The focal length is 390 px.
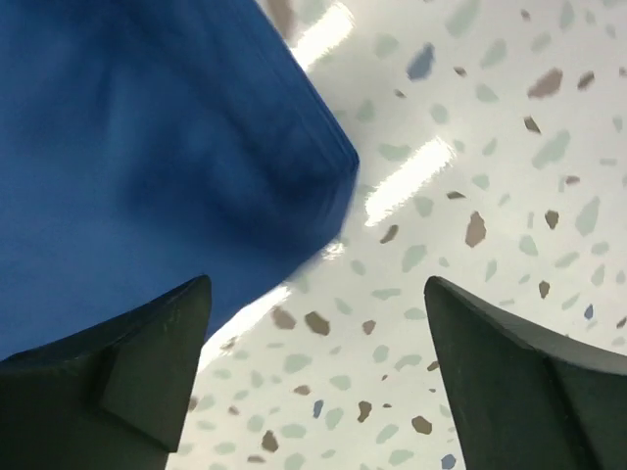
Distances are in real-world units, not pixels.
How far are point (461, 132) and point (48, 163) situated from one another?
0.231 meters

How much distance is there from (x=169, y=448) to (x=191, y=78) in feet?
0.573

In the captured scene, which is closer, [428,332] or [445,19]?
[445,19]

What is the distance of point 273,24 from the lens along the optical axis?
0.642 ft

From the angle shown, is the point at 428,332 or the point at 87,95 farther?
the point at 428,332

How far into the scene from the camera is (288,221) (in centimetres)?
22.7

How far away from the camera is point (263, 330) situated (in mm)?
251

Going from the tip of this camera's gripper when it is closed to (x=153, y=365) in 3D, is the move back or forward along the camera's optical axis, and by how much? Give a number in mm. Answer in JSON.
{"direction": "back", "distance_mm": 51}

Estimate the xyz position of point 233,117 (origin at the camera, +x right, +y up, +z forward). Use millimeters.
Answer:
(-48, 67, 209)

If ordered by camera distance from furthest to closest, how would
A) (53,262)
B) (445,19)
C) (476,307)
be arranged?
(53,262), (445,19), (476,307)

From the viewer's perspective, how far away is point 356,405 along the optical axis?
10.81 inches

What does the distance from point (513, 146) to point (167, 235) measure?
0.210 meters

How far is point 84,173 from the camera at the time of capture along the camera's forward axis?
0.213 meters

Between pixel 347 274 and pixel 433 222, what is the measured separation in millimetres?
62

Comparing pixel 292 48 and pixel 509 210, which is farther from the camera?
pixel 509 210

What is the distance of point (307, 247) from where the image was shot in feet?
0.771

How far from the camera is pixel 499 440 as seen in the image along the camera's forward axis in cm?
8.9

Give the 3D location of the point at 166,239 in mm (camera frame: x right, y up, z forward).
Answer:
(-92, 1, 228)

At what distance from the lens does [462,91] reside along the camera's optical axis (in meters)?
0.212

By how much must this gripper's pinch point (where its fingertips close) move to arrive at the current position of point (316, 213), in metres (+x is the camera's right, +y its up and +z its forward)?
(-0.001, 0.034, 0.078)

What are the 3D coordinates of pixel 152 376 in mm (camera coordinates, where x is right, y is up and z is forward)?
(-43, -34, 97)

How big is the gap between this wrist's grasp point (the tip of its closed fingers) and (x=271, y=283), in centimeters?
9.7

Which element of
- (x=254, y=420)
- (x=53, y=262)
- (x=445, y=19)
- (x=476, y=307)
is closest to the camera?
(x=476, y=307)

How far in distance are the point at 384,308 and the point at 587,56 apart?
0.607 feet

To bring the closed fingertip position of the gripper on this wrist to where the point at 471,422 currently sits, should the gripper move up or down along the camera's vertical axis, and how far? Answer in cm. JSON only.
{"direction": "down", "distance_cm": 3.2}

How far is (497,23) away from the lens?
0.662ft

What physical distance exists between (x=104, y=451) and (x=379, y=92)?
0.644 feet
